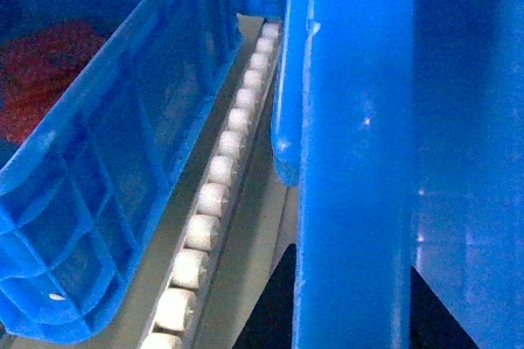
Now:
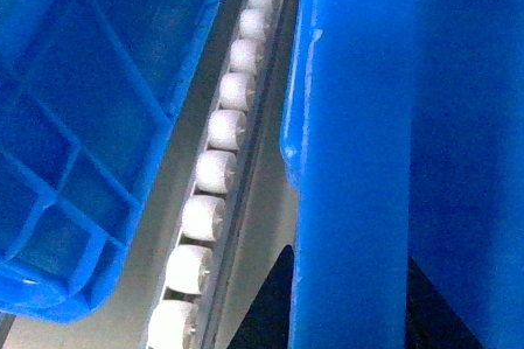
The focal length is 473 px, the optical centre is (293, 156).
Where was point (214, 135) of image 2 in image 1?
[202, 202]
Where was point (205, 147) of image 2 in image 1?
[195, 213]
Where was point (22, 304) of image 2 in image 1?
[38, 320]
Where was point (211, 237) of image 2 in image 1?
[196, 284]
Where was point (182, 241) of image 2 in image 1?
[171, 285]
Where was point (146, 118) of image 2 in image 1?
[153, 182]
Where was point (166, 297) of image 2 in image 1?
[154, 330]
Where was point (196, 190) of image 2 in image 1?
[185, 246]
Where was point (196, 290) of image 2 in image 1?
[180, 326]
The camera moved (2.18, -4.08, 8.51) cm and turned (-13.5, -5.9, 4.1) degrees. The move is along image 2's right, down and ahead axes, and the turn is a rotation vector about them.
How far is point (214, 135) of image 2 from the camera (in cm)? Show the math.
Match in image 1: (202, 202)
Lens distortion: small
Corrected for the turn = (202, 202) rotated by (13.5, 5.9, -4.1) degrees = (251, 95)
Parallax in y = 95 - 135 = -40 px
Pixels from centre = 95 - 156 = -61 px
Depth = (focal length * move down - pixels from centre * move ahead) / parallax = (473 * (-4.08) - (-61) * 8.51) / (-40) = (-1929.84 - (-519.11)) / (-40) = -1410.73 / (-40) = 35.3 cm
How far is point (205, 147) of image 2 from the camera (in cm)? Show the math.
Match in image 1: (195, 213)
Lens distortion: small
Corrected for the turn = (195, 213) rotated by (13.5, 5.9, -4.1) degrees = (245, 106)
Parallax in y = 106 - 147 = -41 px
Pixels from centre = 106 - 156 = -50 px
Depth = (focal length * move down - pixels from centre * move ahead) / parallax = (473 * (-4.08) - (-50) * 8.51) / (-41) = (-1929.84 - (-425.5)) / (-41) = -1504.34 / (-41) = 36.7 cm
